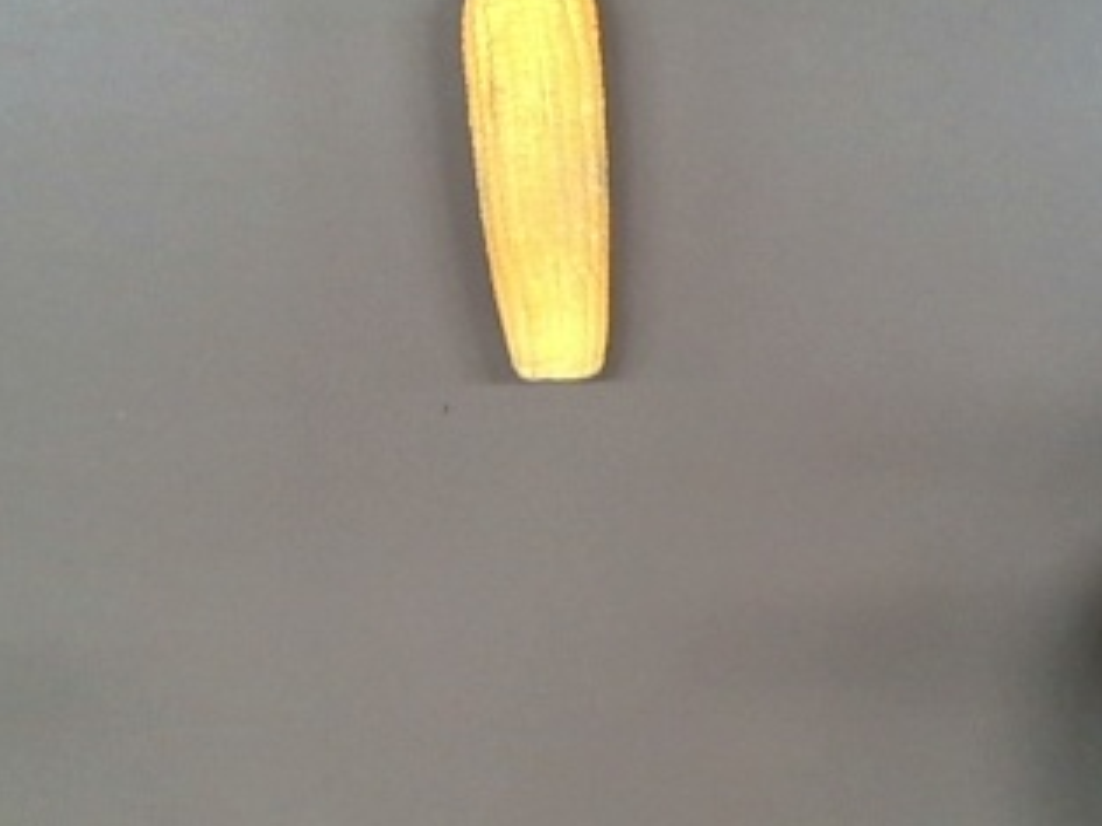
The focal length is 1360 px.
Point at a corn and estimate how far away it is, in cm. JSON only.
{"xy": [530, 15], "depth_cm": 48.3}
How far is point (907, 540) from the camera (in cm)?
58.0
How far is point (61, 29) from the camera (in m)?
0.523
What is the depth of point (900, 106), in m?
0.536
